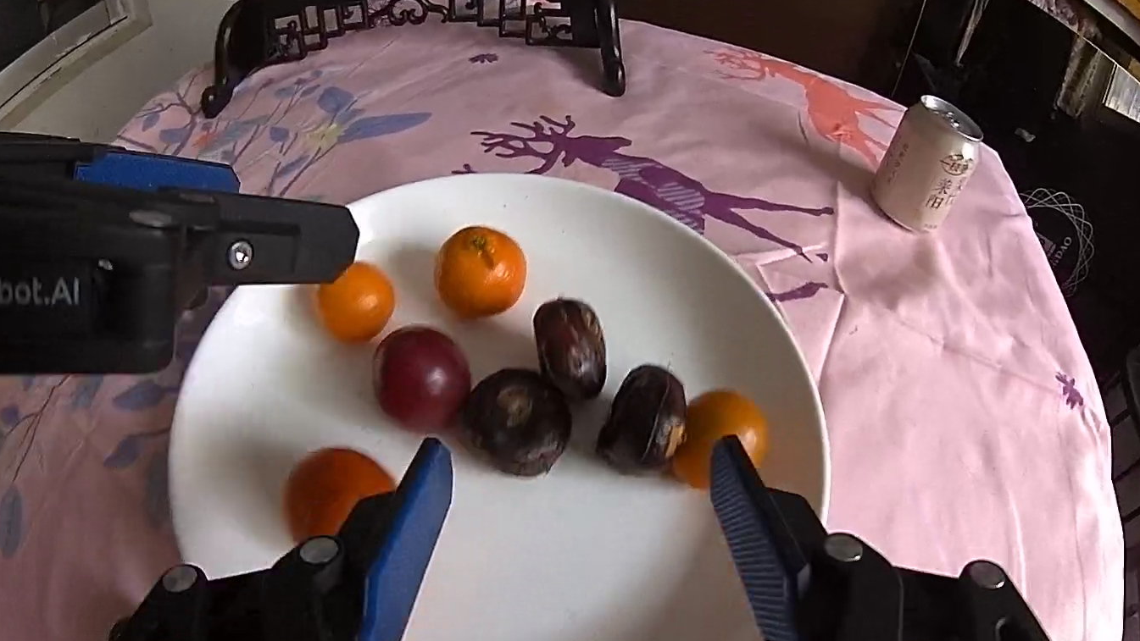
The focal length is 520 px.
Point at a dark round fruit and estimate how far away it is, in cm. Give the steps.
Location: (518, 421)
Opposite edges: (479, 383), (558, 457)
Size in the image = √((558 − 479)² + (457 − 383)²) = 108 px
Real size ≈ 4.0 cm
Distance from the camera = focal length × real size ÷ size in the image = 520 × 4.0 ÷ 108 = 19.3 cm
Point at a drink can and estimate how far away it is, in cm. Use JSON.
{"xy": [928, 165], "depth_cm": 28.7}
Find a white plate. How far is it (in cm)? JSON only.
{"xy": [580, 616], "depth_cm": 15.9}
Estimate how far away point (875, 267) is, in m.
0.288
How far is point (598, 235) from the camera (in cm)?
25.3
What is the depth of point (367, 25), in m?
0.400
